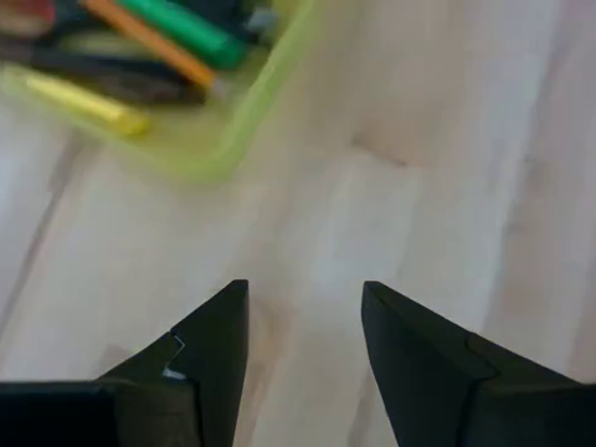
### Is the yellow pencil near (86, 102) on the left or right of the gripper as seen in the photo?
The answer is left.

### From the wrist camera view, how far is the orange pencil near (164, 49) from the fingertips? No need to be exact.
18 centimeters from the fingertips.

### How far ahead of the fingertips is the yellow pencil near (86, 102), measured along the gripper's pointing direction? No need to be exact.
About 14 centimeters.

